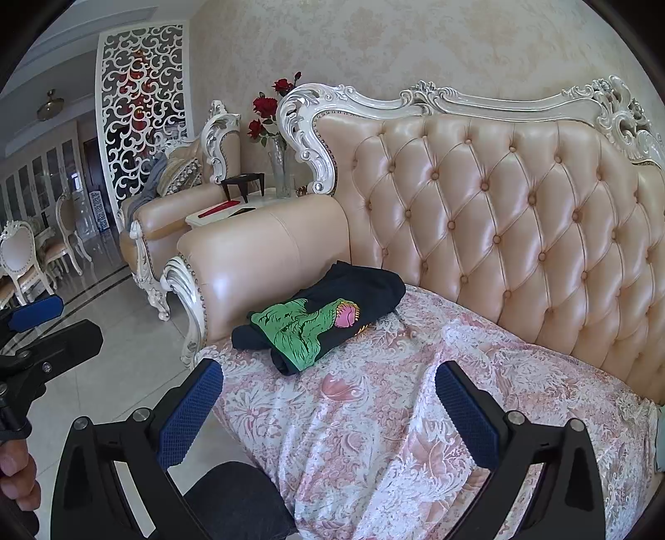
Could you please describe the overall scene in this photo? The photo shows an ornate living room with a large tufted sofa whose seat is covered in patterned fabric, with a dark folded garment lying on it. An armchair, a vase of flowers and a decorative lattice screen are further back, with dining chairs off to the left. Black gripper jaws with blue pads reach in from the bottom of the view.
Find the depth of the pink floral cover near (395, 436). 30.2 centimetres.
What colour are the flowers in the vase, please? Deep red
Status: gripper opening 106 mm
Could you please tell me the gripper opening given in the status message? The gripper opening is reported as 106 mm.
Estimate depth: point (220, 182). 113.1 centimetres.
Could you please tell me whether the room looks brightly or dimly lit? The room looks brightly lit.
